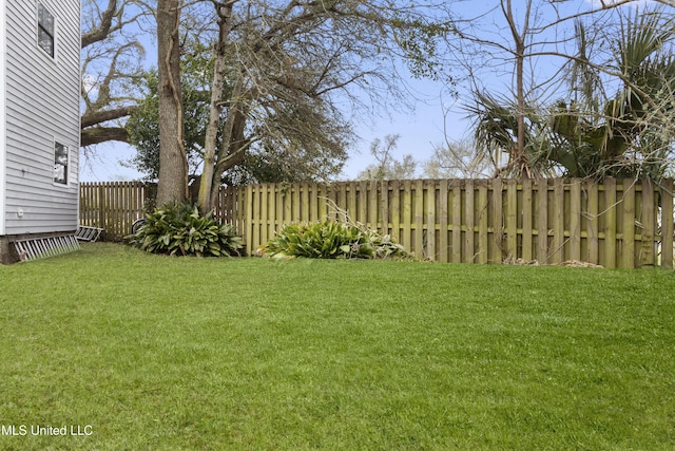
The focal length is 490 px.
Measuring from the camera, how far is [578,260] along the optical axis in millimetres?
7738

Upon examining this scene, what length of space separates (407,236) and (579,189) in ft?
9.86

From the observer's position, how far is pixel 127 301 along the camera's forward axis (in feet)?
16.6

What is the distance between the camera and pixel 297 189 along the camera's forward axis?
1075 centimetres

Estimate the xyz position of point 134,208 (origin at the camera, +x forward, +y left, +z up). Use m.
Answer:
(13.99, 5.82, 0.48)

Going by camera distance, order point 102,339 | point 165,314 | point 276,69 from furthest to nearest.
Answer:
point 276,69, point 165,314, point 102,339

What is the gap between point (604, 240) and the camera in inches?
297

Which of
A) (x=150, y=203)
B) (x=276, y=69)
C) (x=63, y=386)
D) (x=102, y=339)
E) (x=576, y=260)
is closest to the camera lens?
(x=63, y=386)

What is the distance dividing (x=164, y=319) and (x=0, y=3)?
766 cm

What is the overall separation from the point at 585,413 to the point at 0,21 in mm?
10361

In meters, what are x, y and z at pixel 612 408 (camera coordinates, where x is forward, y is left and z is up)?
(2.55, -1.43, -0.95)

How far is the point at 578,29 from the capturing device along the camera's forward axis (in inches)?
272

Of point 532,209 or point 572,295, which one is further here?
point 532,209

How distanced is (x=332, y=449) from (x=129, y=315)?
9.74 feet

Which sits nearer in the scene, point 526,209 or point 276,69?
point 526,209

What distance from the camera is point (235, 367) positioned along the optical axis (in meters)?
3.10

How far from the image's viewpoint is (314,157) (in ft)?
40.7

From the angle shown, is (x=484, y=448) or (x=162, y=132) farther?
(x=162, y=132)

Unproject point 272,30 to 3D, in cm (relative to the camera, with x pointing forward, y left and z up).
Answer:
(1130, 150, 452)

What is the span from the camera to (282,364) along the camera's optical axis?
3.11 m

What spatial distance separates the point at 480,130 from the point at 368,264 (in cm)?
325

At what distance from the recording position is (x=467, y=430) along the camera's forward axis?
7.63ft

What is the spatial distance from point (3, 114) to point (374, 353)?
8.44 m
